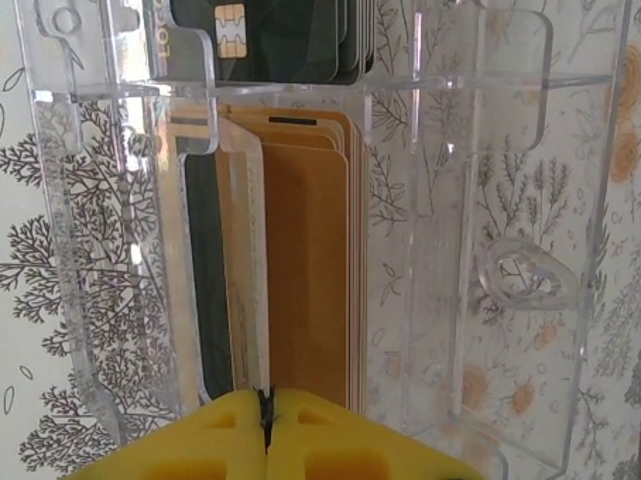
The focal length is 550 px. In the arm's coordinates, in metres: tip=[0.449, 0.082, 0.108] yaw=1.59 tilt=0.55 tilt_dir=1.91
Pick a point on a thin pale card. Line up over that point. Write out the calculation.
Thin pale card: pixel (252, 268)
Where the gripper would land: (109, 257)
Error right in the picture ≈ 0.018 m
Error up in the picture ≈ 0.012 m
Picture right, in the arm's axes = (cos(yaw), sin(yaw)) = (cos(1.59), sin(1.59)) = (-0.019, 1.000)
Picture up, in the arm's axes = (-sin(yaw), cos(yaw)) = (-1.000, -0.019)
Move = error right × picture right + error up × picture up = 0.018 × (-0.019, 1.000) + 0.012 × (-1.000, -0.019) = (-0.012, 0.018) m
New position = tip + move = (0.449, 0.082) + (-0.012, 0.018) = (0.437, 0.100) m
Distance to move = √((-0.012)² + 0.018²) = 0.022 m
Lined up to begin with (within 0.02 m)? 0.022 ≥ 0.02, so no
